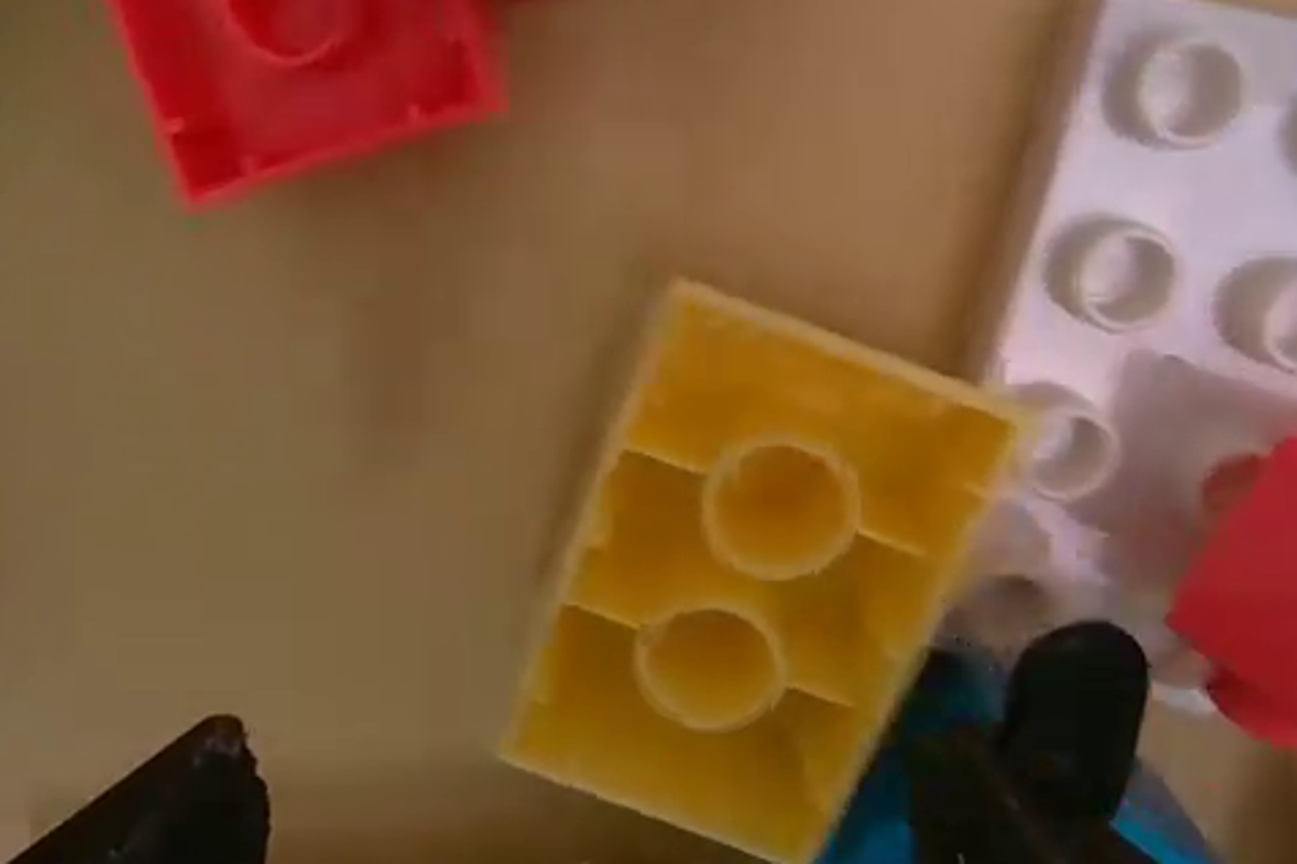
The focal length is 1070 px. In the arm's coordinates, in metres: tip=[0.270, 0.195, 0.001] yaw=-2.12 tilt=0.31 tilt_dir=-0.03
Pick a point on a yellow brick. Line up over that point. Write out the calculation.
Yellow brick: at (777, 511)
Spot straight below the gripper: (593, 740)
Error right in the picture ≈ 0.016 m
Error up in the picture ≈ 0.023 m
Picture right, in the arm's axes = (cos(yaw), sin(yaw)) = (cos(-2.12), sin(-2.12)) = (-0.522, -0.853)
Picture up, in the arm's axes = (-sin(yaw), cos(yaw)) = (0.853, -0.522)
Move = error right × picture right + error up × picture up = 0.016 × (-0.522, -0.853) + 0.023 × (0.853, -0.522) = (0.011, -0.026) m
Goal = tip + move = (0.270, 0.195) + (0.011, -0.026) = (0.281, 0.169) m
Distance to move = √(0.011² + (-0.026)²) = 0.028 m
Lined up before the move (within 0.02 m)? 0.028 ≥ 0.02, so no
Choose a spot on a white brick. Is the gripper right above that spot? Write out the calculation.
White brick: at (1181, 219)
Spot straight below the gripper: (593, 740)
Error right in the picture ≈ 0.053 m
Error up in the picture ≈ 0.050 m
Picture right, in the arm's axes = (cos(yaw), sin(yaw)) = (cos(-2.12), sin(-2.12)) = (-0.522, -0.853)
Picture up, in the arm's axes = (-sin(yaw), cos(yaw)) = (0.853, -0.522)
Move = error right × picture right + error up × picture up = 0.053 × (-0.522, -0.853) + 0.050 × (0.853, -0.522) = (0.015, -0.071) m
Goal = tip + move = (0.270, 0.195) + (0.015, -0.071) = (0.285, 0.124) m
Distance to move = √(0.015² + (-0.071)²) = 0.073 m
Lined up (within 0.02 m)? 0.073 ≥ 0.02, so no
